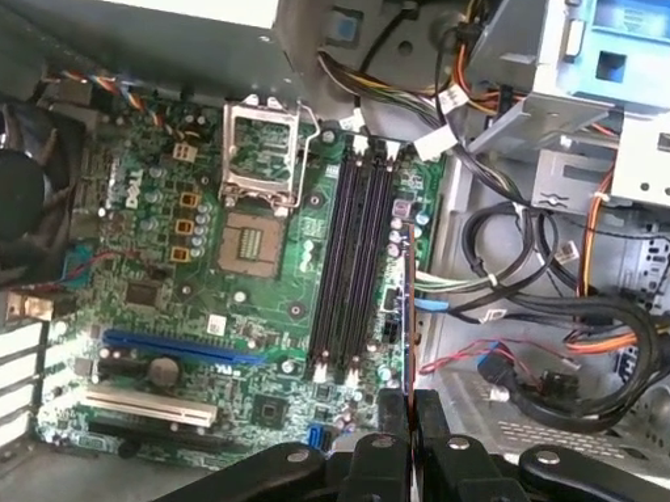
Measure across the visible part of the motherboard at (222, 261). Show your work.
Actual span ~ 24.4 cm
Opposite edges: (191, 466), (247, 107)
Span in the image = sqrt((247 - 191)**2 + (466 - 107)**2) = 363 px
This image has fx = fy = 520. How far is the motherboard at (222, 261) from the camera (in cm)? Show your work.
Depth = focal length * actual span / span in the image = 520 * 24.4 / 363 = 35.0 cm
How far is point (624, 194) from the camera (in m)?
0.204
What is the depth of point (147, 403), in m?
0.338
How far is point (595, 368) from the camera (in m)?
0.363
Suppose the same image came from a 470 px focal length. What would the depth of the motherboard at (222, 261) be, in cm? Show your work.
Depth = focal length * actual span / span in the image = 470 * 24.4 / 363 = 31.6 cm
